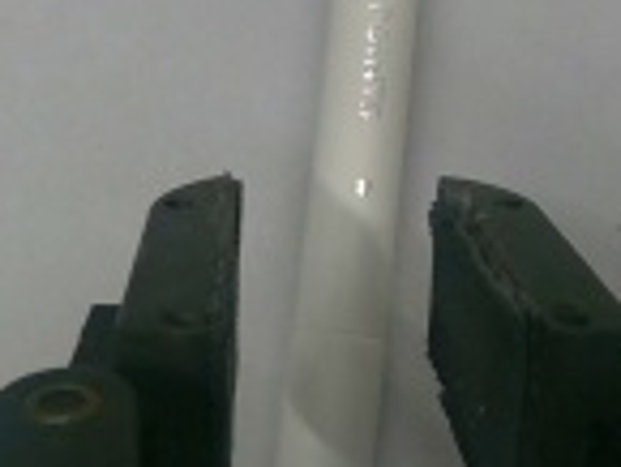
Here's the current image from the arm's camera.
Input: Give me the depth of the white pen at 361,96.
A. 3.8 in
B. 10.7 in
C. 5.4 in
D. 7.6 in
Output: C.
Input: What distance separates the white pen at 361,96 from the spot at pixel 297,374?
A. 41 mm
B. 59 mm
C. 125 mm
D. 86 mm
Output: A.
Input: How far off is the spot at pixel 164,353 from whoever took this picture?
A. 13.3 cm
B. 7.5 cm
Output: B.
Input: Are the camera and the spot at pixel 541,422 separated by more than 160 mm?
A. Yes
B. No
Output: B.
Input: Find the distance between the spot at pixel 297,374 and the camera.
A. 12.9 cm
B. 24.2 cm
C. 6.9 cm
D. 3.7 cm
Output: A.
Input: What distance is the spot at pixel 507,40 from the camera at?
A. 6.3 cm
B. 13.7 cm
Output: B.
